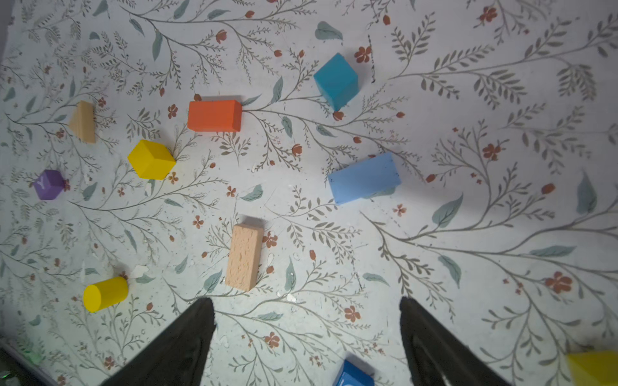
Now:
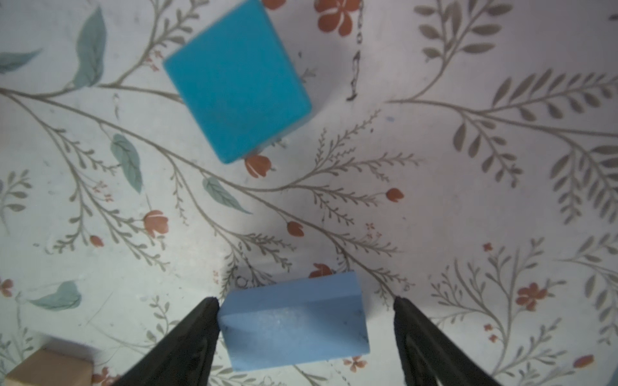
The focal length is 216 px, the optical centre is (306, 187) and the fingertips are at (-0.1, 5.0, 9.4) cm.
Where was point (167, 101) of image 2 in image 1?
[303, 100]
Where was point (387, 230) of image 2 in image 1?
[400, 131]
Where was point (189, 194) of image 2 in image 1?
[310, 134]
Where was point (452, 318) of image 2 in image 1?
[449, 172]
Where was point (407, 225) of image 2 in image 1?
[410, 127]
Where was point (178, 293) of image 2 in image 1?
[305, 182]
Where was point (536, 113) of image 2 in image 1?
[455, 67]
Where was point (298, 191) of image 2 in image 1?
[356, 123]
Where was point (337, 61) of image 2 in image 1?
[365, 70]
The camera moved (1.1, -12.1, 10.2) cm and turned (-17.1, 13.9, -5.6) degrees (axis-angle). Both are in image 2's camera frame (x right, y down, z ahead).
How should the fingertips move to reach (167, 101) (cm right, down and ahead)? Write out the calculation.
Match in image 1: (303, 100)
Lens distortion: small, but non-square pixels can throw off triangulation
Depth by eye: about 8.5 cm
Right of the camera: about -5.5 cm
Down from the camera: about -3.2 cm
From the fingertips = (right, down, depth) - fingertips = (-5.5, -3.2, 8.5) - (-0.1, 5.0, 9.4) = (-5.4, -8.2, -0.9) cm
Between the fingers? no
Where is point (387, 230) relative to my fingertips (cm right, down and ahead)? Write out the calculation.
Match in image 1: (400, 131)
Lens distortion: small
Without the rotation = (400, 131) rotated by (17.1, -13.9, 5.6) degrees = (358, 70)
Parallax in y = 70 - 230 = -160 px
Pixels from centre = 70 - 187 = -117 px
Depth = (focal length * move down - pixels from centre * move ahead) / parallax = (216 * (-12.1) - (-117) * 10.2) / (-160) = (-2613.6 - (-1193.4)) / (-160) = -1420.2 / (-160) = 8.9 cm
Right of the camera: about 3.3 cm
Down from the camera: about 1.6 cm
From the fingertips = (right, down, depth) - fingertips = (3.3, 1.6, 8.9) - (-0.1, 5.0, 9.4) = (3.4, -3.4, -0.5) cm
Between the fingers? no
